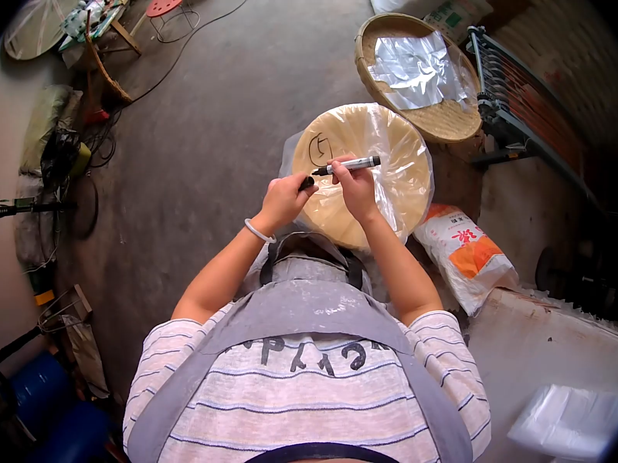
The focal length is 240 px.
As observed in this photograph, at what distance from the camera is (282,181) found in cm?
43.0

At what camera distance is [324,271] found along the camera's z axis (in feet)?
1.513

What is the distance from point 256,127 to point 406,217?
103.8cm

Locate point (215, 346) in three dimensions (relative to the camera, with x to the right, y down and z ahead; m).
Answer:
(-0.098, 0.121, 0.216)

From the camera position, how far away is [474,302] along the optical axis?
86.3 centimetres

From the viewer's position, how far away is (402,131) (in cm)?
54.2

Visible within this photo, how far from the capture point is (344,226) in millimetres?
564

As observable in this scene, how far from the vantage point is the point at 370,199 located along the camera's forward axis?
0.381 m

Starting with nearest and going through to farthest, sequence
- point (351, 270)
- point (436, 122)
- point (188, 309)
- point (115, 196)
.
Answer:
point (188, 309) < point (351, 270) < point (436, 122) < point (115, 196)

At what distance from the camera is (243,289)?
0.443 metres

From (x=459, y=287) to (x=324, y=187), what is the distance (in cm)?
85.1

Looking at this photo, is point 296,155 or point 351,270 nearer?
point 351,270

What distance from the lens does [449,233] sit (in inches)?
42.09

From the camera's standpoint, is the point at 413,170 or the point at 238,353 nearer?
the point at 238,353

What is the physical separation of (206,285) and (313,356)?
229mm

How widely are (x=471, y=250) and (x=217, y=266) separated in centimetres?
104.1

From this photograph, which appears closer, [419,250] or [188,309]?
[188,309]

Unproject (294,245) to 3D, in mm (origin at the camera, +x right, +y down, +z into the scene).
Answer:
(-39, 37, 630)

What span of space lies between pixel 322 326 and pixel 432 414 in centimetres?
14.5

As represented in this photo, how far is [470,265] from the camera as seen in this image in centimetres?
90.3

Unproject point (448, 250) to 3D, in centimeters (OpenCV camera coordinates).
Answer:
(68.4, 9.3, 102.4)

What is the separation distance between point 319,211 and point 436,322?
1.167 ft

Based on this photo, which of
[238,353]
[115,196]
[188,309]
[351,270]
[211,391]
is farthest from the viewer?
[115,196]
